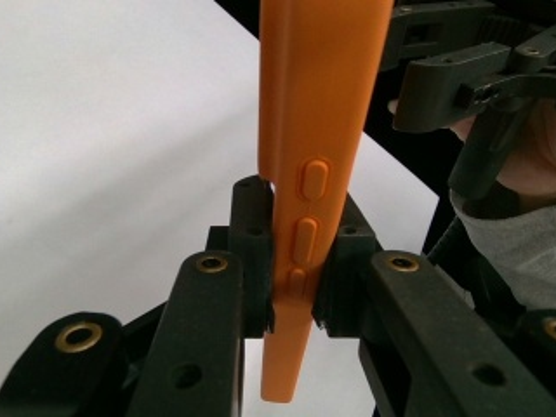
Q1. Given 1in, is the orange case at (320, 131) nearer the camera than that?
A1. No

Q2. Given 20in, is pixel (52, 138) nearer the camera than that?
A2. Yes

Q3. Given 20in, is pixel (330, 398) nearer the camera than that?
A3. Yes

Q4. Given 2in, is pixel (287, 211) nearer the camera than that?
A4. No

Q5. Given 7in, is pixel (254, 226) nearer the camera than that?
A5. Yes

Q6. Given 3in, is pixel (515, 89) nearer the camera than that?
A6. No

